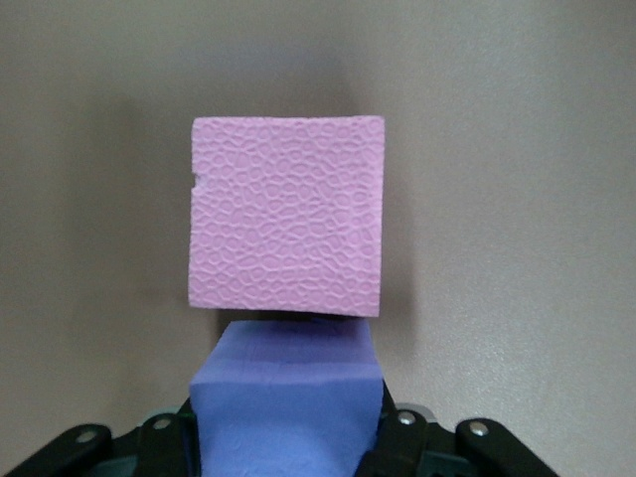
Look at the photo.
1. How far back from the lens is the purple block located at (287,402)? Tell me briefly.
Roughly 4.6 in from the viewpoint.
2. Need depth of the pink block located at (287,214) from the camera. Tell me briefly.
Roughly 4.7 in from the viewpoint.
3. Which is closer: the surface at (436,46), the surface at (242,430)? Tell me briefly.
Closer: the surface at (242,430)
